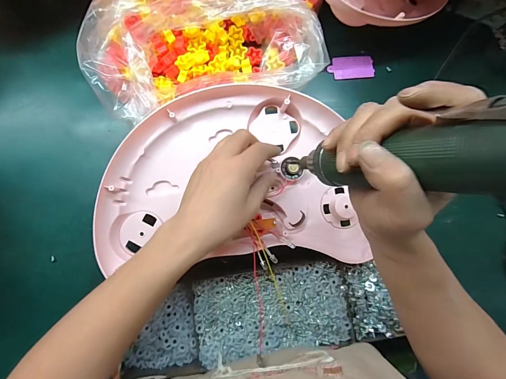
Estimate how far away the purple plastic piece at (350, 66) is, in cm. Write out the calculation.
Edges: (326, 69), (373, 66)
Physical size: about 7.0 cm
Size in the image = sqrt((373 - 326)^2 + (69 - 66)^2) = 47 px
Focal length: about 290 px
Depth = focal length * physical size / size in the image = 290 * 7.0 / 47 = 43.2 cm
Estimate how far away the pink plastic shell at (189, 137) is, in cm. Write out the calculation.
Edges: (92, 240), (366, 240)
Physical size: about 33.8 cm
Size in the image = 366 - 92 = 274 px
Depth = focal length * physical size / size in the image = 290 * 33.8 / 274 = 35.8 cm
